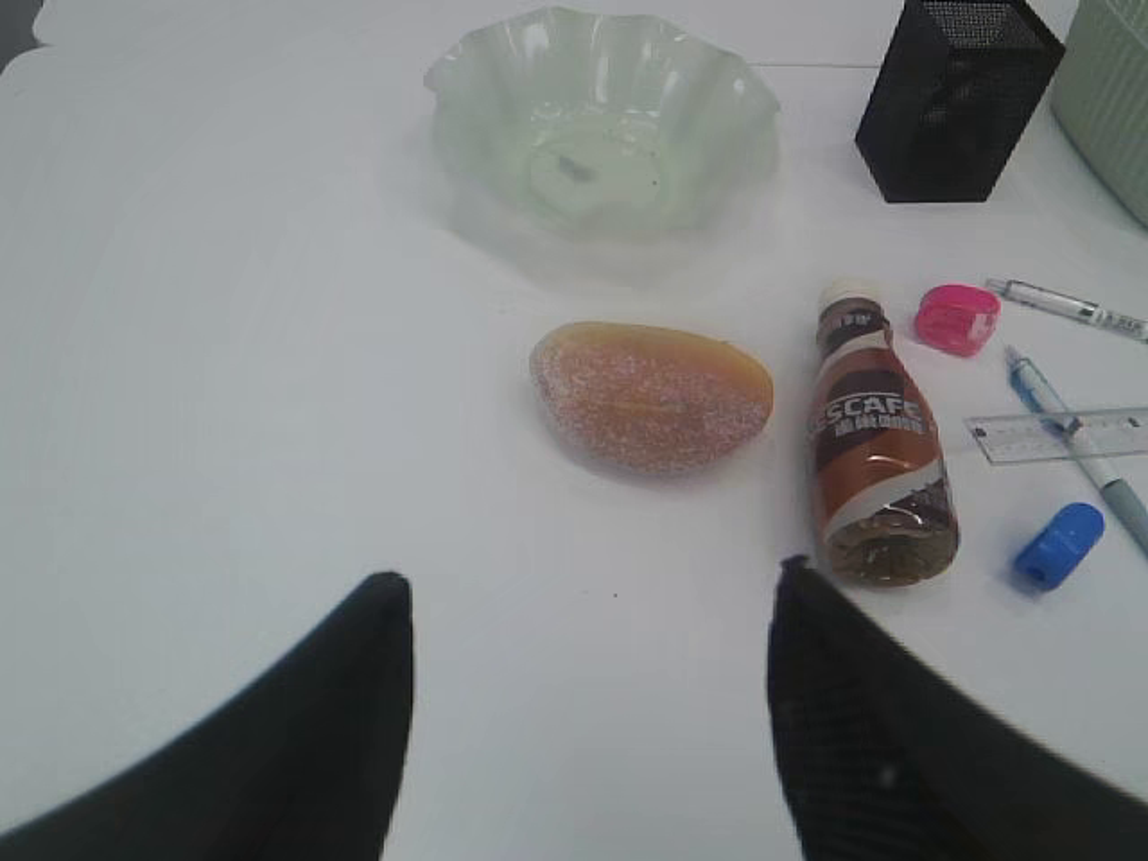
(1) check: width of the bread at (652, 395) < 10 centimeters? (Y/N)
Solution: Y.
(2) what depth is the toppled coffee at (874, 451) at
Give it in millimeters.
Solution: 382 millimeters, roughly.
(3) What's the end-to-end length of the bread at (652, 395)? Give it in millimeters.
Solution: Maybe 113 millimeters.
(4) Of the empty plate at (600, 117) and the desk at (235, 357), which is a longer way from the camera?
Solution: Farther: the empty plate
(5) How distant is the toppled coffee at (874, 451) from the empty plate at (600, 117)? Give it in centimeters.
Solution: Close to 33.1 centimeters.
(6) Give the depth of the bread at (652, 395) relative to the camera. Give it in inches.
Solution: Estimated at 15.3 inches.
